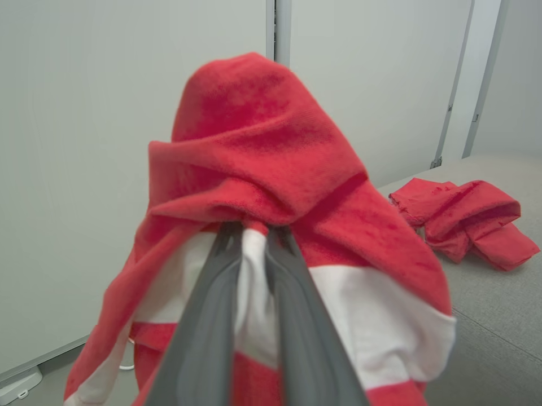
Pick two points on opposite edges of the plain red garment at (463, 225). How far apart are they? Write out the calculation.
Actual span ~ 13.0 cm
Edge pixels: (458, 262), (471, 181)
Apparent span = sqrt((471 - 458)**2 + (262 - 181)**2) = 82 px
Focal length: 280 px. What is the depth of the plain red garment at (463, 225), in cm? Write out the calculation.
Distance = focal length * actual span / apparent span = 280 * 13.0 / 82 = 44.4 cm
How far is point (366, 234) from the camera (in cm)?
9.7
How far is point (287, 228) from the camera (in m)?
0.091
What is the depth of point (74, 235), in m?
0.574
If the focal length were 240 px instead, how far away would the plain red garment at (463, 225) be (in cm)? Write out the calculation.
Distance = focal length * actual span / apparent span = 240 * 13.0 / 82 = 38.0 cm
